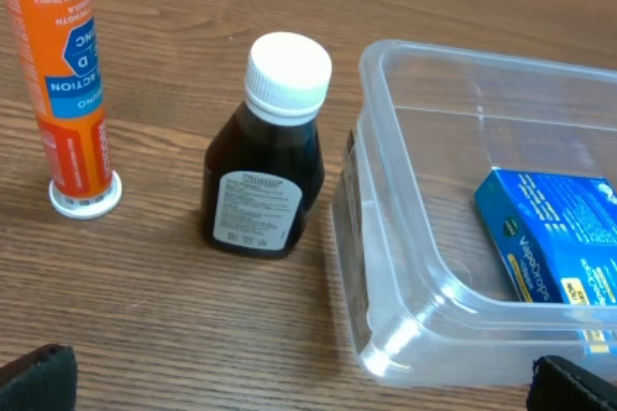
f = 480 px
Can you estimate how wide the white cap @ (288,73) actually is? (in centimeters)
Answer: 2.7
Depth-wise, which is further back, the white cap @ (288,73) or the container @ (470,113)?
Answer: container
